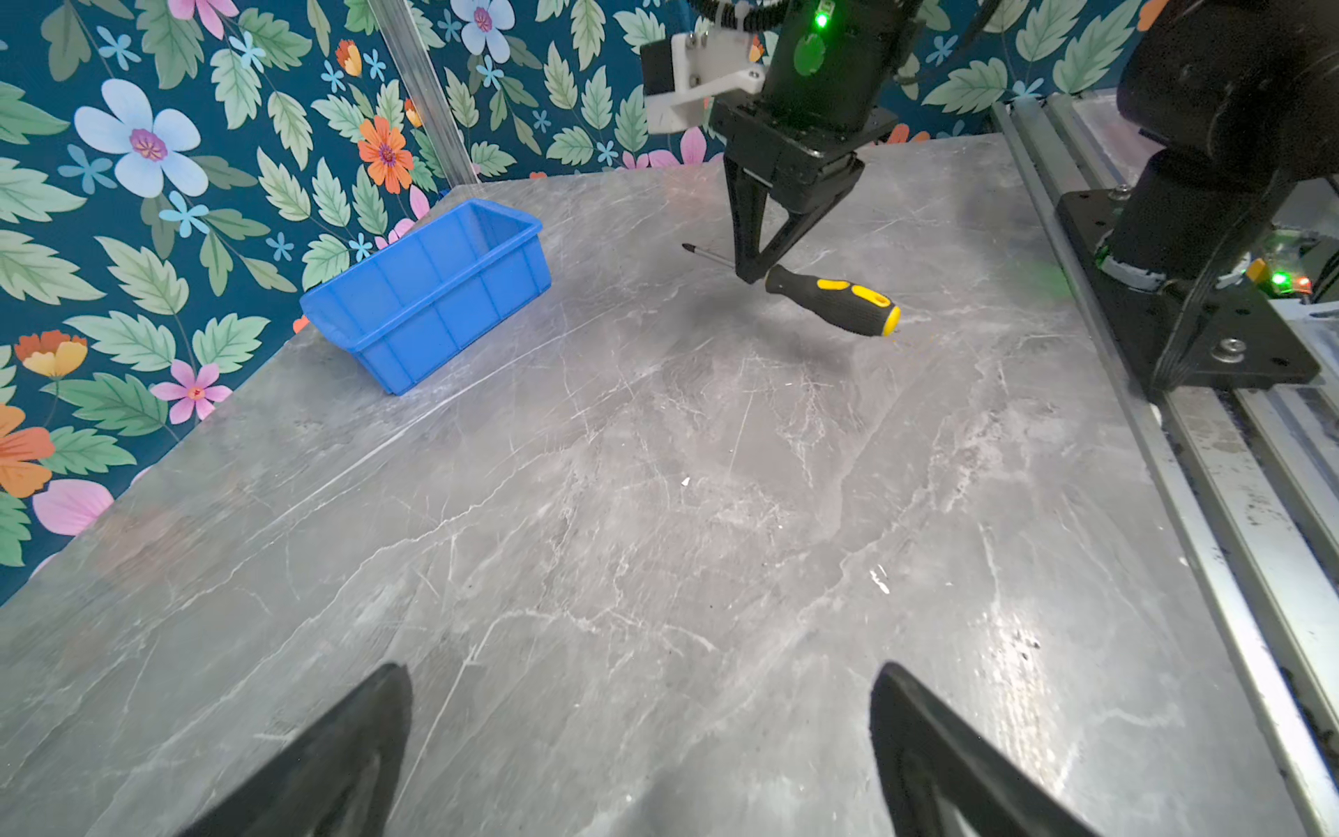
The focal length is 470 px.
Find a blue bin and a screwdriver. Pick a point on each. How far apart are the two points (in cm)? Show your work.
Blue bin: at (397, 315), depth ≈ 37.5 cm
Screwdriver: at (858, 309), depth ≈ 27.4 cm
Offset across the image ≈ 32.4 cm
Depth offset = 37.5 - 27.4 = 10.1 cm
Straight-line distance = sqrt(offset across the image^2 + depth offset^2) = sqrt(32.4^2 + 10.1^2) = 33.9 cm
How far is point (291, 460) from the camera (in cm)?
38.5
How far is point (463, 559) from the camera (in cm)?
28.8
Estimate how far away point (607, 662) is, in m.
0.23
